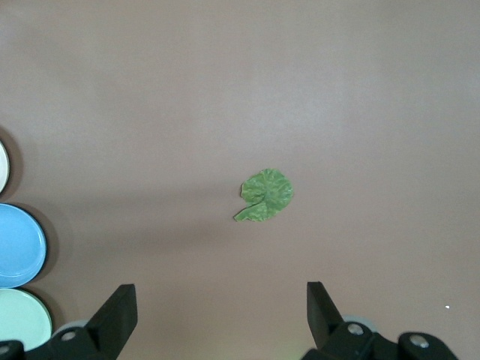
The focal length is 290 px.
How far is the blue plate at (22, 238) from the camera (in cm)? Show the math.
Actual span ≈ 17.1 cm
Opposite edges: (23, 211), (23, 284)
Apparent span = 284 - 211 = 73 px
Distance = focal length * actual span / apparent span = 290 * 17.1 / 73 = 67.9 cm
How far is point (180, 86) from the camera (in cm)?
62.3
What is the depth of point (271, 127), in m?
0.63
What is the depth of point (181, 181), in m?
0.65
